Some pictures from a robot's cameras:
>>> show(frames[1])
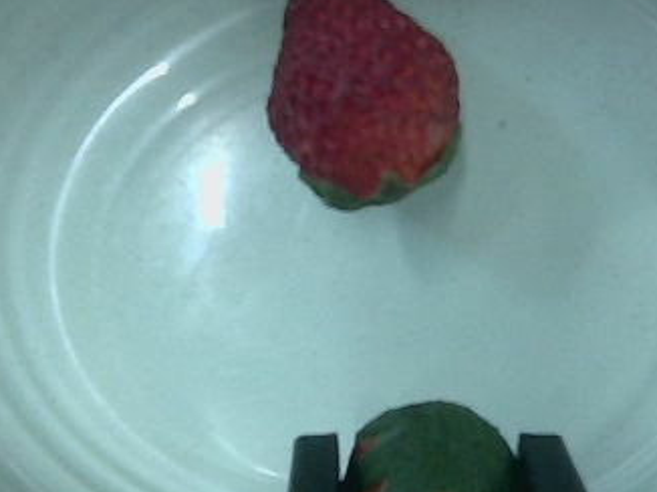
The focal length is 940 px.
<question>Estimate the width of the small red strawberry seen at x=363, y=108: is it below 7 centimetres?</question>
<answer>yes</answer>
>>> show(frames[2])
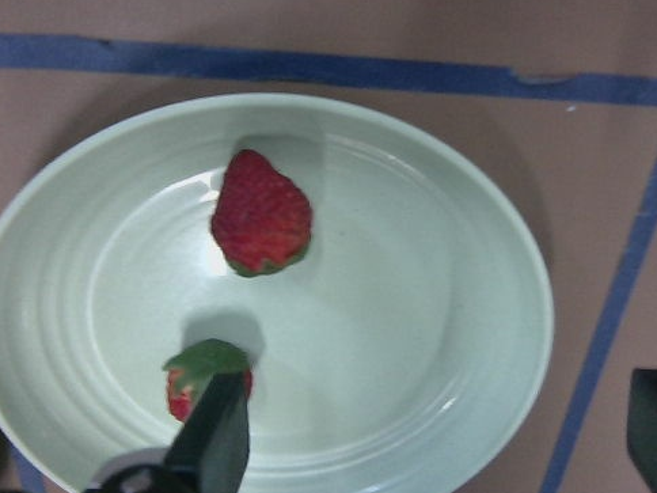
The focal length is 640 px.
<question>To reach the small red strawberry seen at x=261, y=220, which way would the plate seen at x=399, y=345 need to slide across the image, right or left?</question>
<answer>left</answer>
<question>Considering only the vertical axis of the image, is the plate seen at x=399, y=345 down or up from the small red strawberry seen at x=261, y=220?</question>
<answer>down</answer>
